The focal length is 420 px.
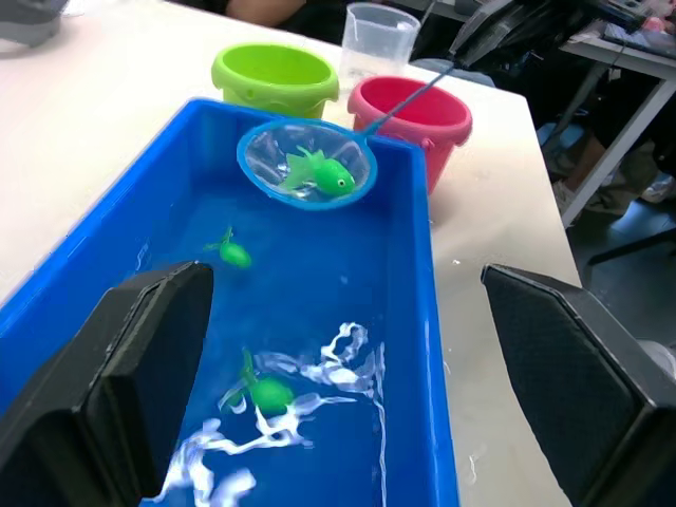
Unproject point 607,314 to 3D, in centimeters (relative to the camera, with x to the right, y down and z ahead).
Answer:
(4.4, 1.0, 6.6)

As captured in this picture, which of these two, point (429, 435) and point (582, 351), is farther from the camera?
point (429, 435)

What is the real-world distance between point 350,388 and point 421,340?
6.8 cm

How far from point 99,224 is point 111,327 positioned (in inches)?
7.43

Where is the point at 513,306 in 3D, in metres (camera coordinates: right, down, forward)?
(0.037, 0.011, 0.084)

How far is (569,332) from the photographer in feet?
0.220

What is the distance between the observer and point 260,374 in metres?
0.243

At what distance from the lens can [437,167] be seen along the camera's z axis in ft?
1.235

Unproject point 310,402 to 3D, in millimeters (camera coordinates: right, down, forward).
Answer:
(-14, 85, 235)

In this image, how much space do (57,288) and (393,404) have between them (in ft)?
0.577

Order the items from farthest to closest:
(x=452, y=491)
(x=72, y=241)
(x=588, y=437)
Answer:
(x=72, y=241) → (x=452, y=491) → (x=588, y=437)

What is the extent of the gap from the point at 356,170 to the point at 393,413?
0.140 metres

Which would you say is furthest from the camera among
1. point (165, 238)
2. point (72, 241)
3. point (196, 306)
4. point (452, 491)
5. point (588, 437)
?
point (165, 238)

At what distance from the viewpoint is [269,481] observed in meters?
0.204

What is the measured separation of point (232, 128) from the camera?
344mm

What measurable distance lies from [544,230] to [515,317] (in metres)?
0.406

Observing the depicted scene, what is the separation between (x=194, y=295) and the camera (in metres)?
0.083

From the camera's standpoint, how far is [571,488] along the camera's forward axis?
0.066m

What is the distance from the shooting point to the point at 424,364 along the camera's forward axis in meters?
0.188

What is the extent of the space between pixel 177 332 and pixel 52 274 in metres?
0.161

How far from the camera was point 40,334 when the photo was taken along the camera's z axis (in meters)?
0.194

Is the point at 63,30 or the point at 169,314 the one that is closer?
the point at 169,314

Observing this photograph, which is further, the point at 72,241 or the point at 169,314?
the point at 72,241
